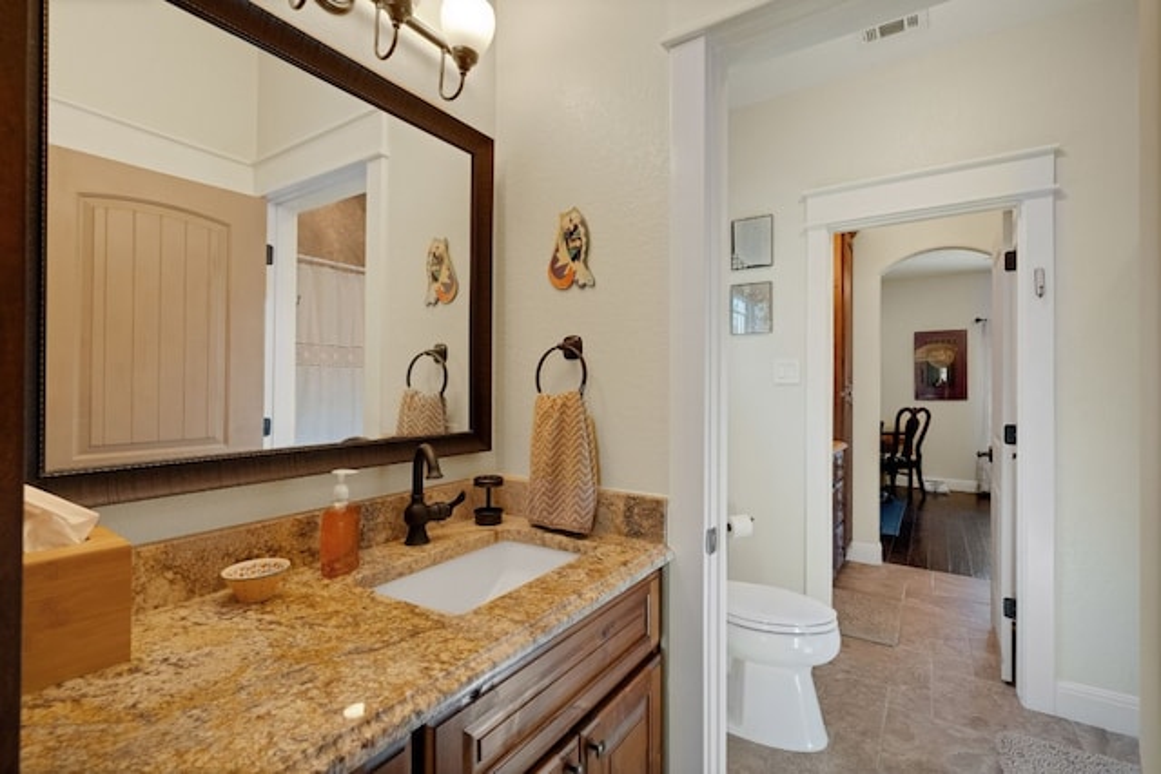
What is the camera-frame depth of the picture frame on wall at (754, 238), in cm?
280.3
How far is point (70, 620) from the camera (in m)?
0.671
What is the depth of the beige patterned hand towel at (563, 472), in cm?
138.5
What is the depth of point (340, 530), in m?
1.057
